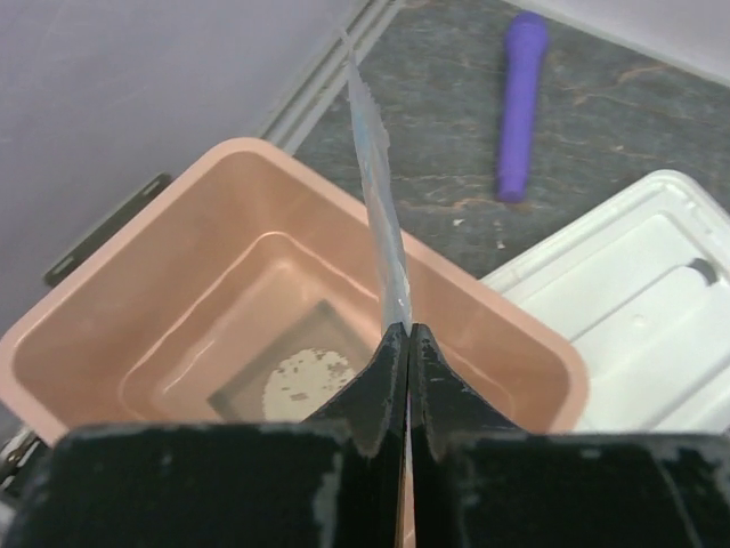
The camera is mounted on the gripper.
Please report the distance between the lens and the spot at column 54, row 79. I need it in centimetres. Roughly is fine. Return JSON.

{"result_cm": 35}

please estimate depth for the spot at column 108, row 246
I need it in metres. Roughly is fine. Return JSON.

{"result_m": 0.32}

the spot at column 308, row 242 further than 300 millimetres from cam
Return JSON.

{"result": true}

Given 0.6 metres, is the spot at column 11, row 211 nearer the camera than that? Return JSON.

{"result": true}

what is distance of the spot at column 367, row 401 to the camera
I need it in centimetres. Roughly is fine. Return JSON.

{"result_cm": 9}

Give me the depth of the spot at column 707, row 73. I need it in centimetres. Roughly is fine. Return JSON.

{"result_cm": 55}

